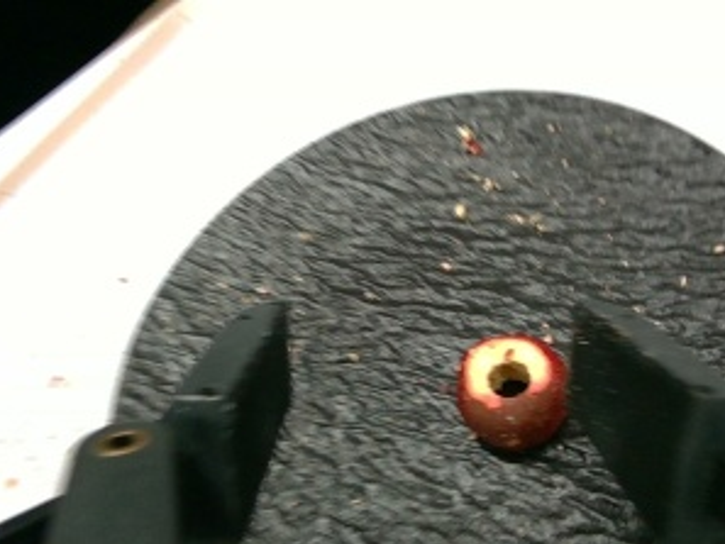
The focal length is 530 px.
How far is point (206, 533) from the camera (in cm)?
6.9
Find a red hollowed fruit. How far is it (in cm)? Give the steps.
Pixel: (511, 391)
Edges: (512, 335), (512, 450)
Apparent size = 450 - 335 = 115 px
Real size ≈ 2.9 cm
Distance = focal length × real size / apparent size = 530 × 2.9 / 115 = 13.4 cm
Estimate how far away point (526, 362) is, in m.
0.14
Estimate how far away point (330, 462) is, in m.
0.15
